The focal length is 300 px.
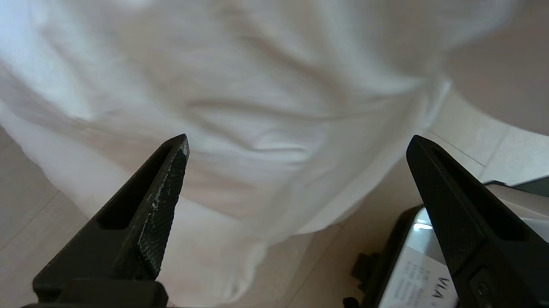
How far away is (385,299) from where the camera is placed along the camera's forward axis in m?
0.43

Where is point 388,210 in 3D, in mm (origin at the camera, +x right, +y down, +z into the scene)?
(274, 136, 711)

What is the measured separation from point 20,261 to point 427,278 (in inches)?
31.55

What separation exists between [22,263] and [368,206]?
782 mm

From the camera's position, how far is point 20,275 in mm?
629

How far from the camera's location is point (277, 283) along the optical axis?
65.1cm

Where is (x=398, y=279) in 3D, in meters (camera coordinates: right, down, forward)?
(0.181, 0.183, 0.433)

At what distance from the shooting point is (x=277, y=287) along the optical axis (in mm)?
649

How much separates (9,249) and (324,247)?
0.70m

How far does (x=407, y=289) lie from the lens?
0.43 metres

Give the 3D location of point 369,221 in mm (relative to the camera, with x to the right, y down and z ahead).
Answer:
(225, 160, 703)

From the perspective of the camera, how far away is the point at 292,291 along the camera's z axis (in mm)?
651

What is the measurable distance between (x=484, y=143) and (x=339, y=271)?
1.583 feet

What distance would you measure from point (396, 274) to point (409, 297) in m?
0.04

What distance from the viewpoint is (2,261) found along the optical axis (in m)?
0.64

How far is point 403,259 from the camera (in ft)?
1.45

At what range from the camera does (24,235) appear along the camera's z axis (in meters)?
0.65
